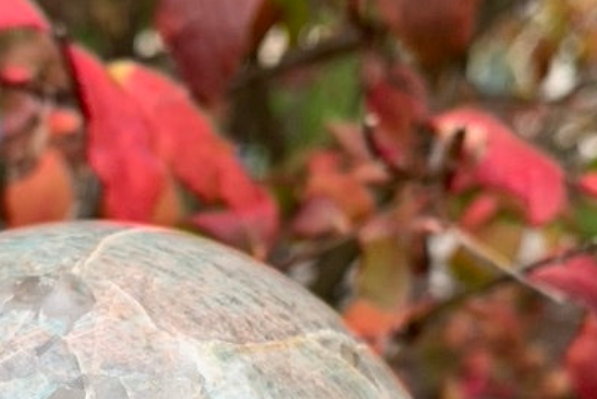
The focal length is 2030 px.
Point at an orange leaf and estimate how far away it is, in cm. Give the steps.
Pixel: (117, 141)
Endpoints: (74, 43), (144, 221)
Apparent size = √((144 - 74)² + (221 - 43)²) = 191 px
True size ≈ 2.7 cm
Depth = focal length · true size / apparent size = 2030 · 2.7 / 191 = 28.7 cm
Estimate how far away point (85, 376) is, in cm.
24.8
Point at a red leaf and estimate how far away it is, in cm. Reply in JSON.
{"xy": [218, 6], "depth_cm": 29.9}
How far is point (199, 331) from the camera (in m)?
0.26
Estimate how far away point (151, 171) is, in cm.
29.5
